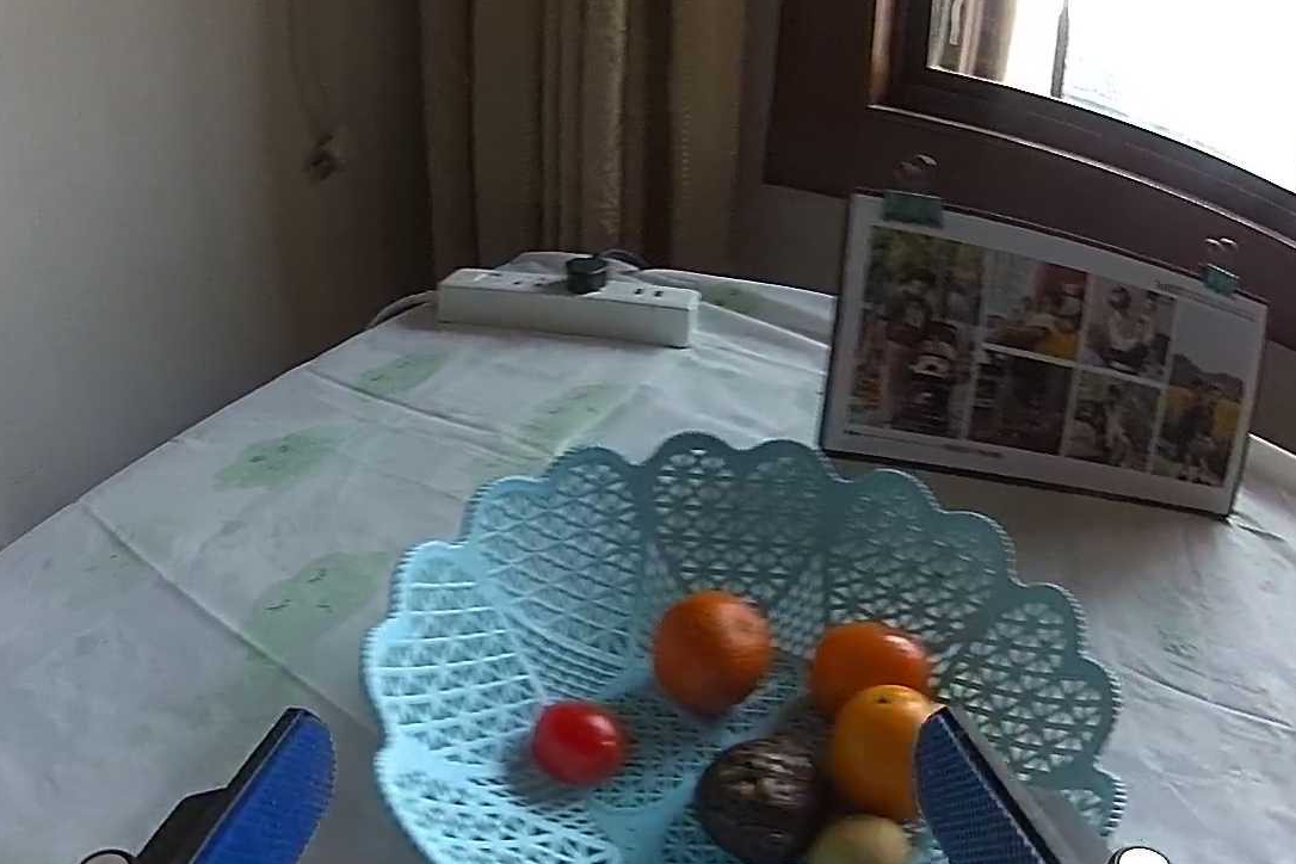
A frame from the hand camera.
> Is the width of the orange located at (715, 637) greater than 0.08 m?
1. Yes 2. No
2.
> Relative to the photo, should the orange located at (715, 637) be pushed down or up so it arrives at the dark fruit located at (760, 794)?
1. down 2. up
1.
